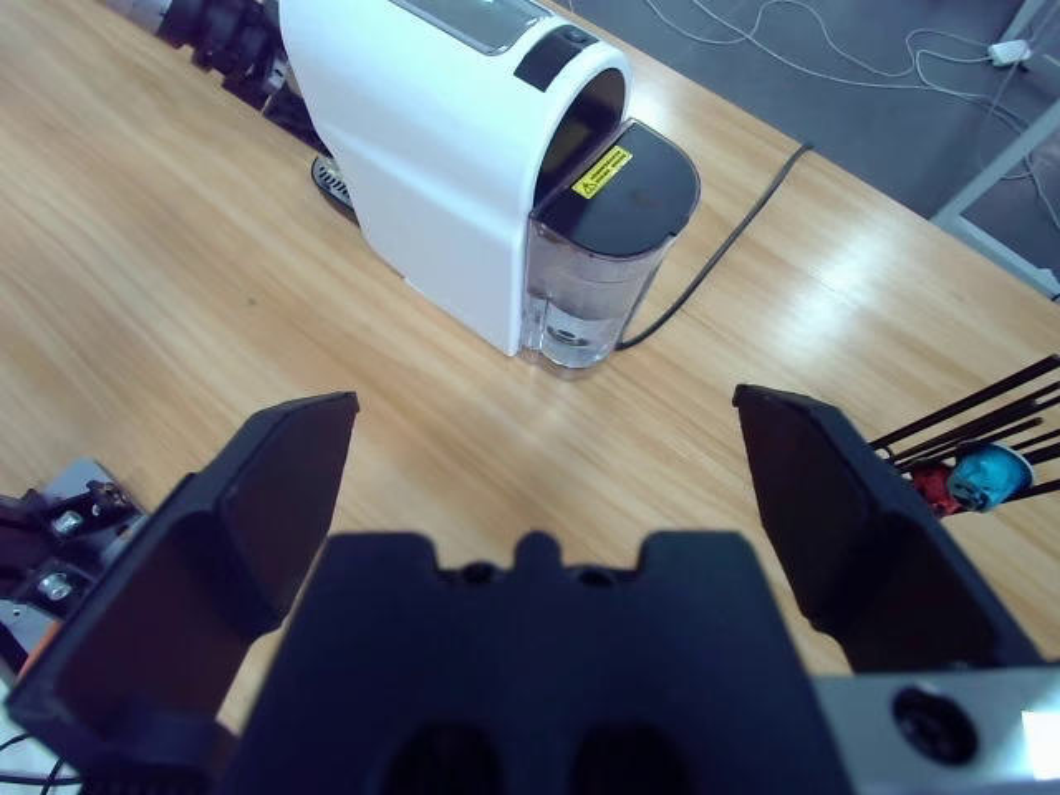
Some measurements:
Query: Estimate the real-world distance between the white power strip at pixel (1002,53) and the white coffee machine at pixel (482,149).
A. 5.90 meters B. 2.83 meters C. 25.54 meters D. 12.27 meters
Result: B
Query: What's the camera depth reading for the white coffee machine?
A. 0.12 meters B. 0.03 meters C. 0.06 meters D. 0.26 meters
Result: D
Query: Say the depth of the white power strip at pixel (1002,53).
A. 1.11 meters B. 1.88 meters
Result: B
